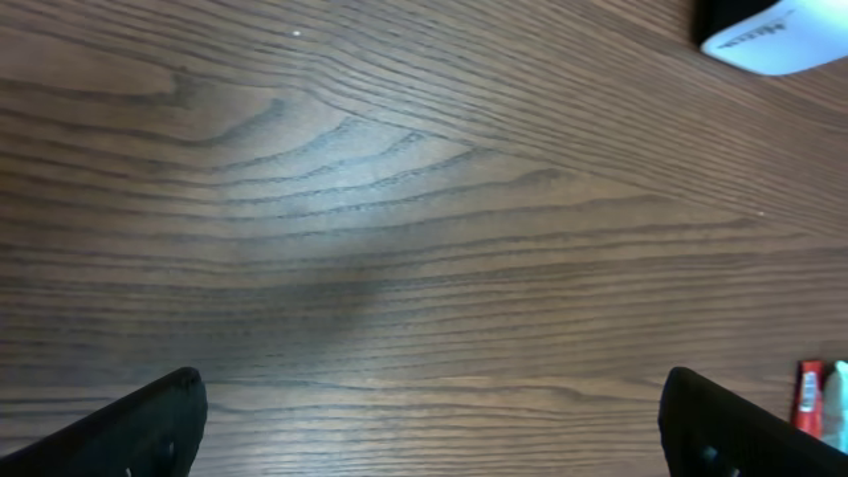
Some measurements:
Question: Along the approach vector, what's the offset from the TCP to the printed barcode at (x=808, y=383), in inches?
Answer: 8.0 in

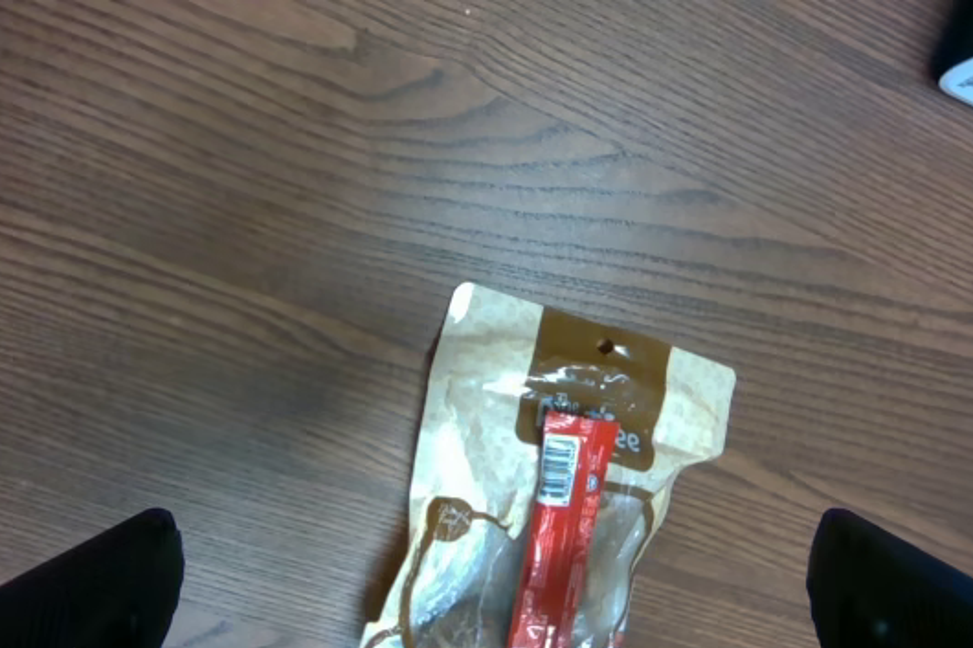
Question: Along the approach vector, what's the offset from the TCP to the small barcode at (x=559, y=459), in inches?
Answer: 5.6 in

